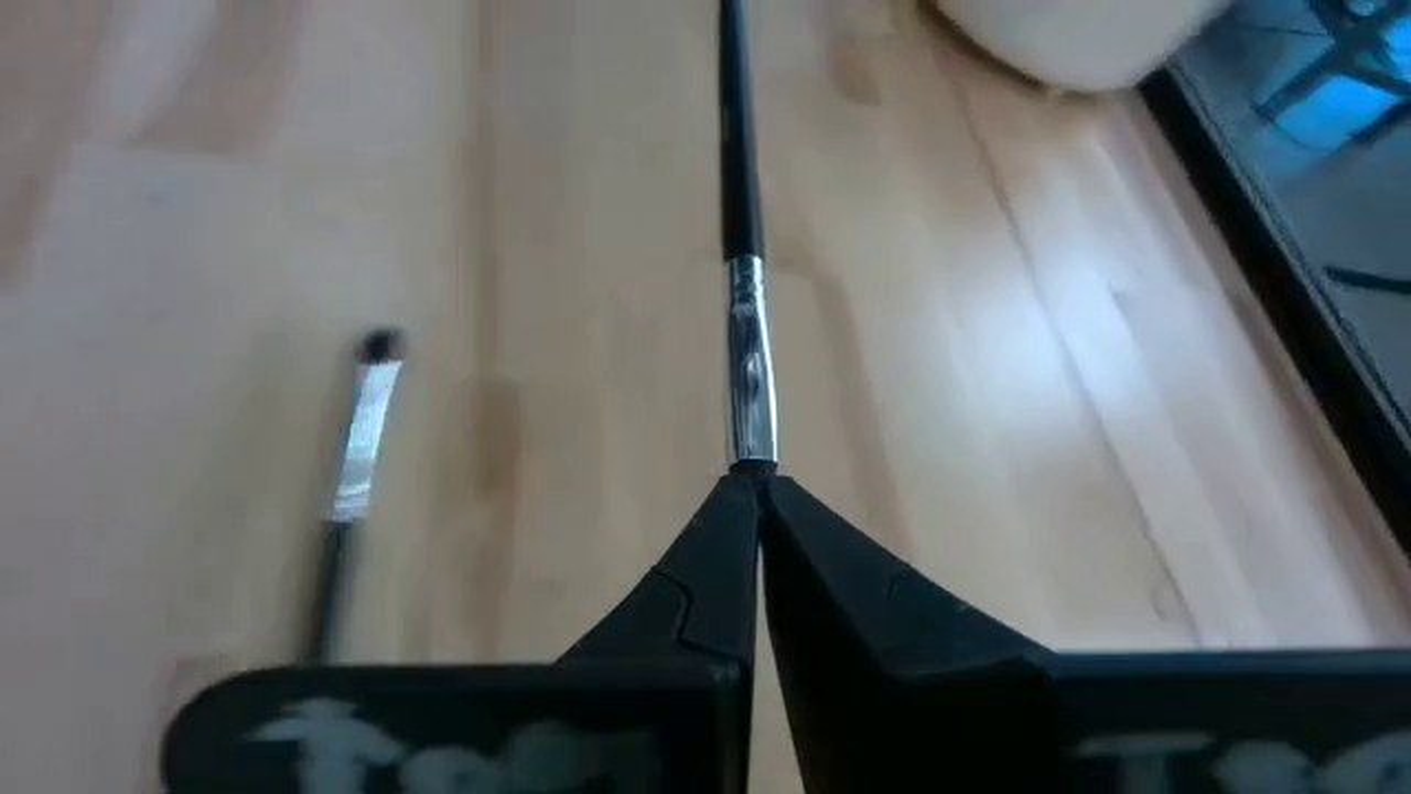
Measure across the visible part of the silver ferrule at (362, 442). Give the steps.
Actual span ~ 4.0 cm
Edges: (345, 520), (380, 363)
Apparent span = sqrt((380 - 345)**2 + (520 - 363)**2) = 161 px
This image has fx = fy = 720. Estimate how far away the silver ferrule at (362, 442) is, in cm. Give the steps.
Distance = focal length * actual span / apparent span = 720 * 4.0 / 161 = 17.9 cm
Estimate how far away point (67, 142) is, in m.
0.179
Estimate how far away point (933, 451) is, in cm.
22.5
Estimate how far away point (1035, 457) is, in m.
0.238
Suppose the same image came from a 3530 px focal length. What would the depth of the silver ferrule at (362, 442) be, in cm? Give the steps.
Distance = focal length * actual span / apparent span = 3530 * 4.0 / 161 = 87.7 cm
